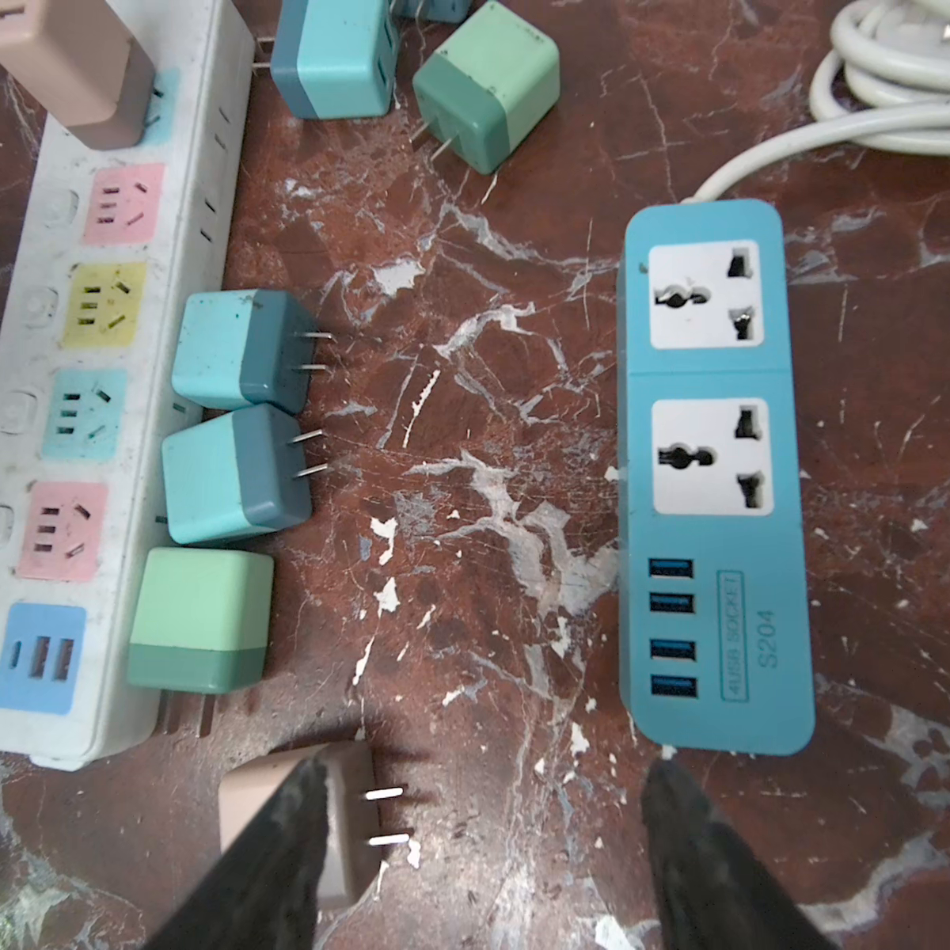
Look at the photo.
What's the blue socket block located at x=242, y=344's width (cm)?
5 centimeters
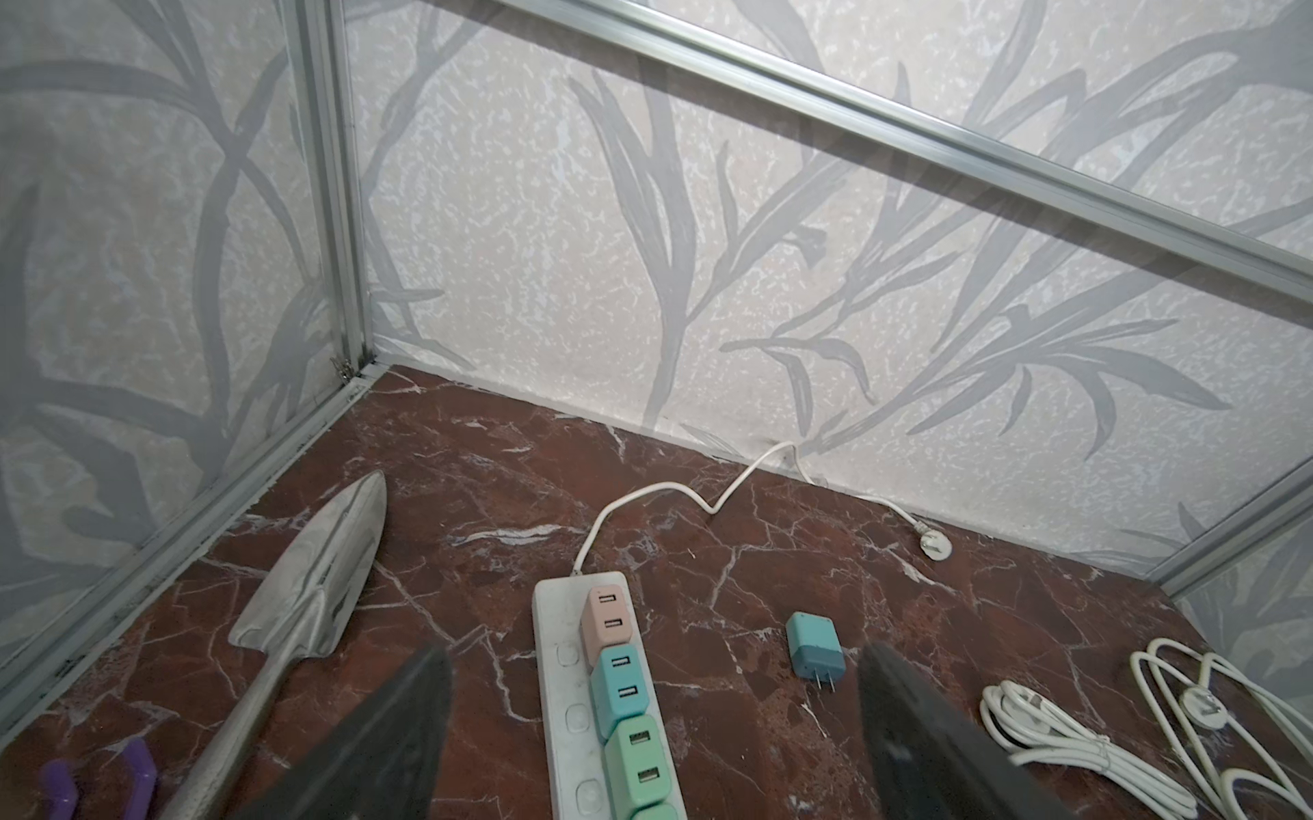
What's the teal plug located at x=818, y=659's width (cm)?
5 centimeters
